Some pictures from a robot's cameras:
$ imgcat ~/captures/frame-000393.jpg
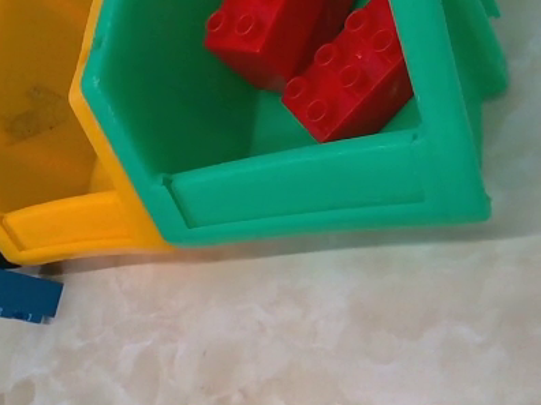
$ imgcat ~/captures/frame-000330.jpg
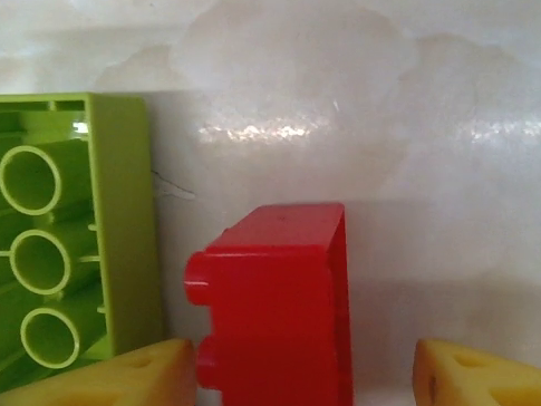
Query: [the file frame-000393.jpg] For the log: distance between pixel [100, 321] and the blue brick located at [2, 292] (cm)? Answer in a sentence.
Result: Between pixel [100, 321] and the blue brick located at [2, 292], the distance is 5.4 cm.
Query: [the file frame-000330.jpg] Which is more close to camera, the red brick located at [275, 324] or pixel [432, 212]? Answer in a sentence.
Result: Measured from the camera, the closer of the red brick located at [275, 324] and pixel [432, 212] is the red brick located at [275, 324].
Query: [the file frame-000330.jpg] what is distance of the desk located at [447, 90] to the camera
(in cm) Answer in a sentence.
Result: The estimated depth of the desk located at [447, 90] from the camera is 8.3 cm.
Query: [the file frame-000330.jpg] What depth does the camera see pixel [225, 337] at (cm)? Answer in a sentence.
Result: The estimated depth of pixel [225, 337] from the camera is 7.2 cm.
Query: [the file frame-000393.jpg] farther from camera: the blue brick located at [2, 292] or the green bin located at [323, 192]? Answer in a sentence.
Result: Of the two, the blue brick located at [2, 292] and the green bin located at [323, 192], the farther is the blue brick.
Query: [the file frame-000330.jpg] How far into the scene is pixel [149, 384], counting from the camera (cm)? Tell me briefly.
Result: The range from the camera to pixel [149, 384] is 7.3 cm.
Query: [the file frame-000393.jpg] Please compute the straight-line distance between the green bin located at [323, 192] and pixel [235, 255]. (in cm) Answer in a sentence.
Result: The estimated distance from pixel [235, 255] to the green bin located at [323, 192] is 7.9 cm.
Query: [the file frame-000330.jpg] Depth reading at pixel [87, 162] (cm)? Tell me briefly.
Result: The distance from the camera to pixel [87, 162] is 9.0 cm.
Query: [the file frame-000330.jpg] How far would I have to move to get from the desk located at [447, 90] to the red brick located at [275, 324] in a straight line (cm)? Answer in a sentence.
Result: The Euclidean distance from the desk located at [447, 90] to the red brick located at [275, 324] measures 5.5 cm.
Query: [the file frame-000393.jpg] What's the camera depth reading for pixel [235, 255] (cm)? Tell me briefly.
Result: The distance from the camera to pixel [235, 255] is 22.9 cm.
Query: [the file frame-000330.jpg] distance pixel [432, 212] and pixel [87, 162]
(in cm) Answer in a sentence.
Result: Measured in 3D, the distance from pixel [432, 212] to pixel [87, 162] is 7.1 cm.
